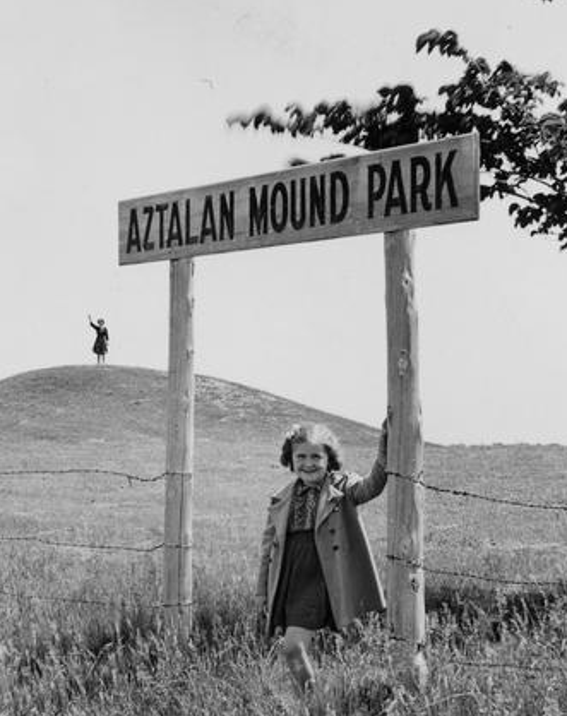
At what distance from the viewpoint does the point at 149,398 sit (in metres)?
41.1

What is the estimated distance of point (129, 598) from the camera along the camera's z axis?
6.88m

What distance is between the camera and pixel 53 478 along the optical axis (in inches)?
931

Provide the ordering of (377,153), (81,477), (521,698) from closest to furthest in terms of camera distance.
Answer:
(521,698), (377,153), (81,477)

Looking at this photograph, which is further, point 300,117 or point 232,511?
point 232,511

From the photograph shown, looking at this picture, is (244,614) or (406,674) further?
(244,614)

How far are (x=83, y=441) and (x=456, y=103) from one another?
27209 mm

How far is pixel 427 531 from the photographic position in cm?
1390

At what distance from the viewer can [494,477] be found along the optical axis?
21425mm

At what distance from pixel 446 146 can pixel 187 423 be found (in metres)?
2.45

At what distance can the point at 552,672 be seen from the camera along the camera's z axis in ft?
15.8

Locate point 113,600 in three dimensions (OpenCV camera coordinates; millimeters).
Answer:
(-1135, 1622, 6862)

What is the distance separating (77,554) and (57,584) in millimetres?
3371

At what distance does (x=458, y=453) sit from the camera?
93.4 ft

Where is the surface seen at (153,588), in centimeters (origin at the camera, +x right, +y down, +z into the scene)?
(-93, 165, 734)

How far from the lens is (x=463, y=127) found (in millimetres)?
8492

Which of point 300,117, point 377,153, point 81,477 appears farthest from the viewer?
point 81,477

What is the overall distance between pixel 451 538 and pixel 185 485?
7.27 m

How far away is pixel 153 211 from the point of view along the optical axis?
6.52 meters

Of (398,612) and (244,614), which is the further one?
(244,614)

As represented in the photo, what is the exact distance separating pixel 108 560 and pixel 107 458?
61.3ft

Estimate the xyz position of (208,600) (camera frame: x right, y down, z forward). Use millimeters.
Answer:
(-522, 1676, 7109)

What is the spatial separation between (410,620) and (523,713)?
786 millimetres
